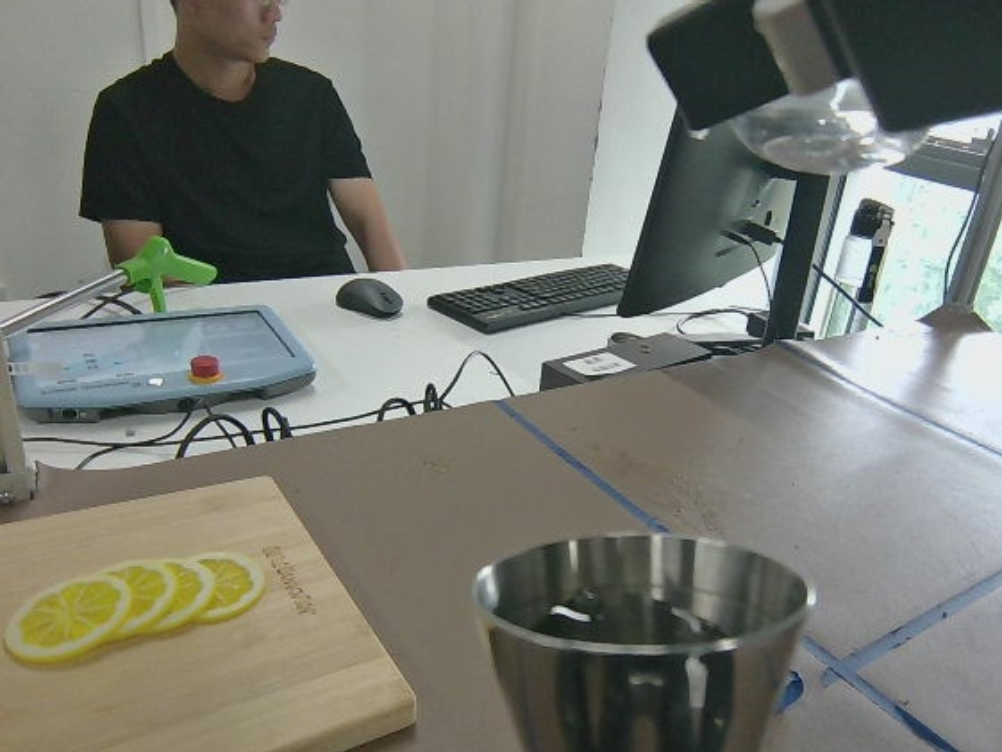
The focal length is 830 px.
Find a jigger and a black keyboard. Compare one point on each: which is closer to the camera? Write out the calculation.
Jigger: pixel (688, 674), depth ≈ 10.3 cm
Black keyboard: pixel (493, 308), depth ≈ 126.9 cm
Compare the depths: 10.3 < 126.9
Closer: jigger
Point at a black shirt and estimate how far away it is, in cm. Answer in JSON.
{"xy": [233, 174], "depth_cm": 149.0}
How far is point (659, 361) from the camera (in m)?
1.018
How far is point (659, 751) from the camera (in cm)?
10.8
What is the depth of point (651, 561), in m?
0.149
